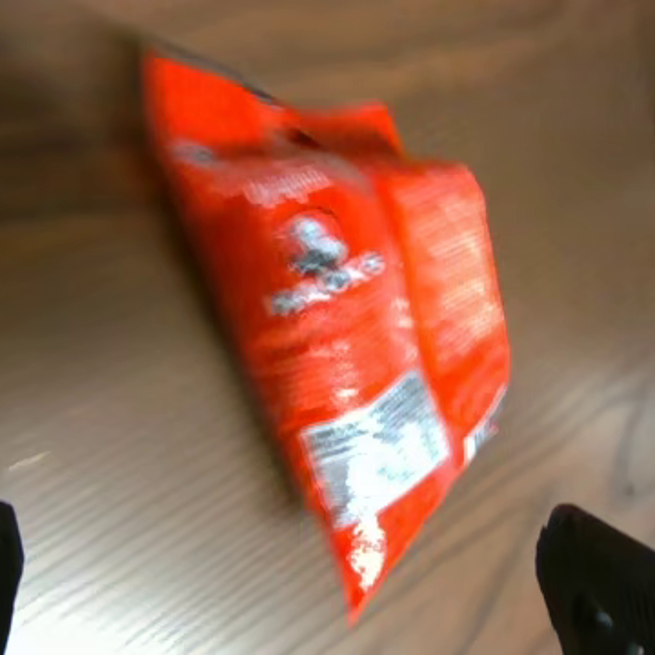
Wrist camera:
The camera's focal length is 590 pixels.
How much does the wrist need to advance for the fingertips to be even with the red snack bag seen at (317, 219)?
Answer: 9cm more.
Which one, up or down in the camera frame, makes the tool point straight at the red snack bag seen at (317, 219)?
Answer: Head up to aim at the red snack bag seen at (317, 219).
Does the red snack bag seen at (317, 219) appear on the left or right relative to the tool tip?
Answer: Pretty sure it's right.
